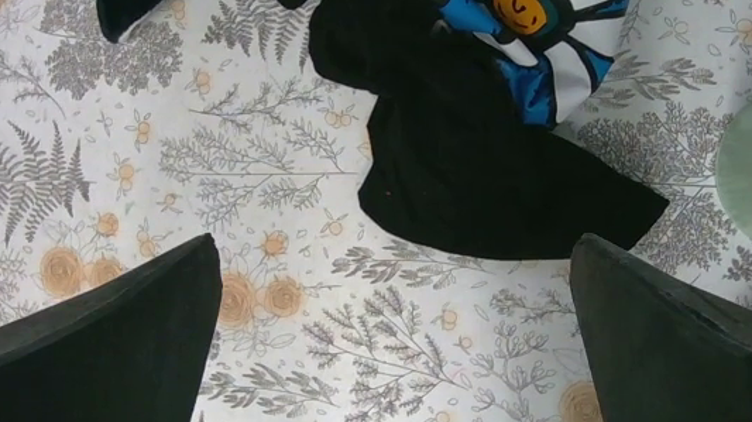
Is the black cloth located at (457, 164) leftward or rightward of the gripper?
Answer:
right
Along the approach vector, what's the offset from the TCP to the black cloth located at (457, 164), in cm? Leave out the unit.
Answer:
15.8
